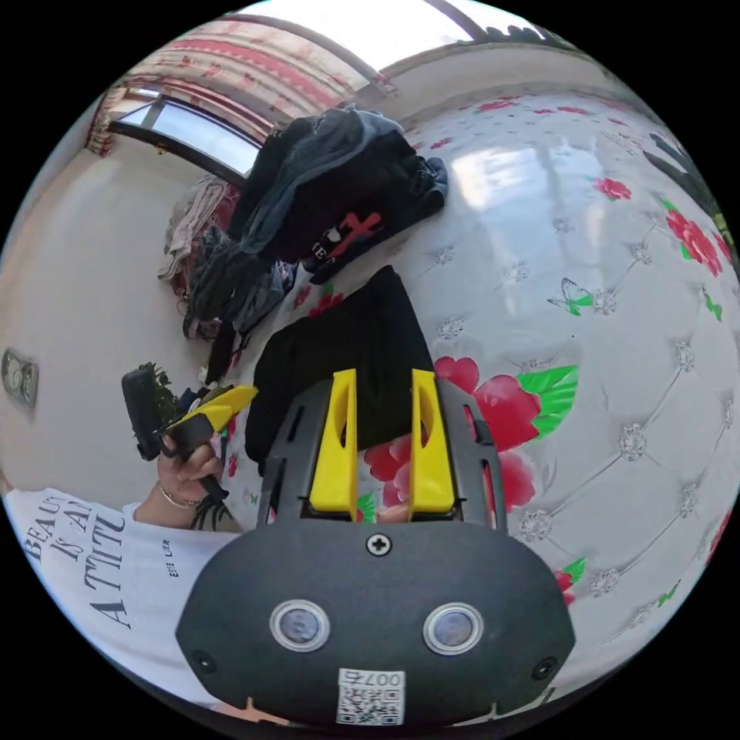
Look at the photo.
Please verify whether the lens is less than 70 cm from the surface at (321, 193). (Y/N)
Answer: Y
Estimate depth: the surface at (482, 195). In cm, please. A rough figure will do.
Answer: 30 cm or so.
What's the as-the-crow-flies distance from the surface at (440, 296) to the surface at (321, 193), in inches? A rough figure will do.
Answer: approx 12 in
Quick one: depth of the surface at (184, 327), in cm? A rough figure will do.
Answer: Approximately 107 cm.
